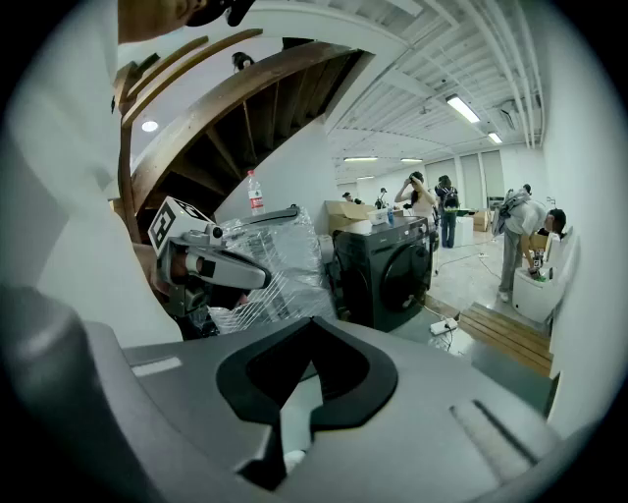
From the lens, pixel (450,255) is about 2.40 meters away.
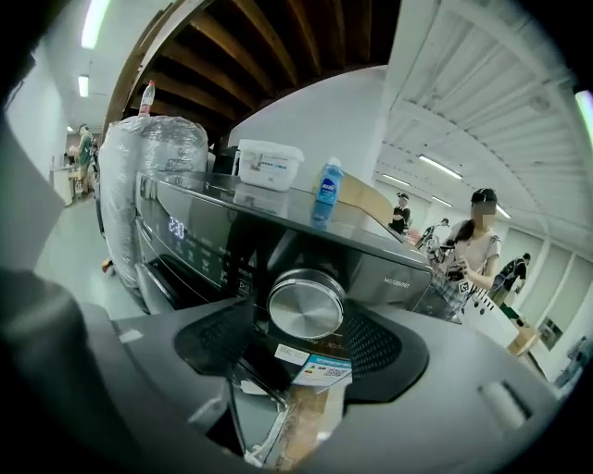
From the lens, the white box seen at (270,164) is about 0.30 meters away.
